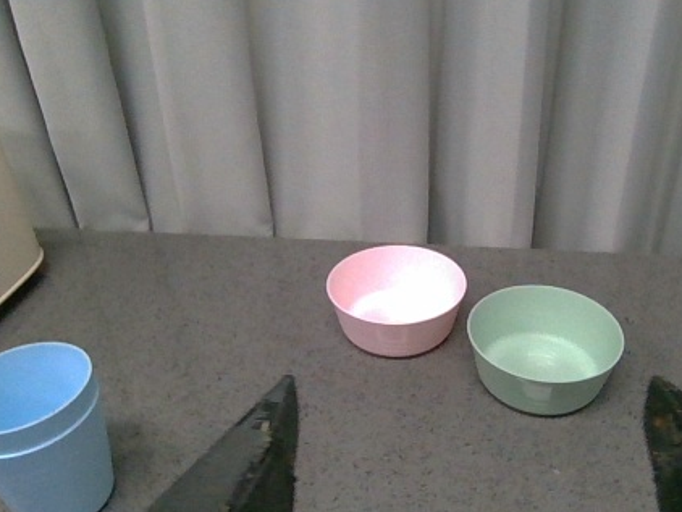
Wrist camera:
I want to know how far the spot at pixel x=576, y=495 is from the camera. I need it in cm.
40.9
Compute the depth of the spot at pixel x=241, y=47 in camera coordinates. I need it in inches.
24.5
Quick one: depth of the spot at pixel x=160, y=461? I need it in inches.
18.2
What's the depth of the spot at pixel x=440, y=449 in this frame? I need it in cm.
44.9
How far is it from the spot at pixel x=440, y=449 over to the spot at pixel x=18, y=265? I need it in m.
0.442
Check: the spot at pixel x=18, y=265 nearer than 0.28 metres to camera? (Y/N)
N.
